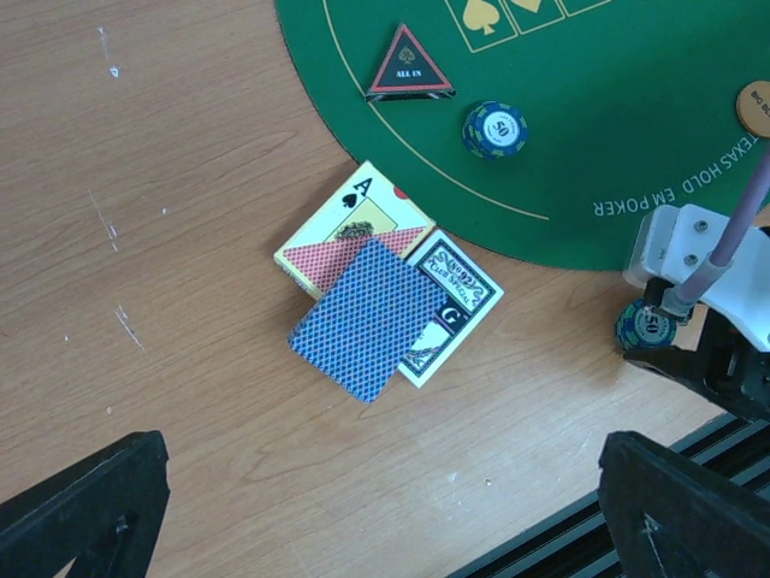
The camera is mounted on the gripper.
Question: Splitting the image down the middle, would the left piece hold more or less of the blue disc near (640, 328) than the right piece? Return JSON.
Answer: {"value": "less"}

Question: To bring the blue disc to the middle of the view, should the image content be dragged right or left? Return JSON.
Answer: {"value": "left"}

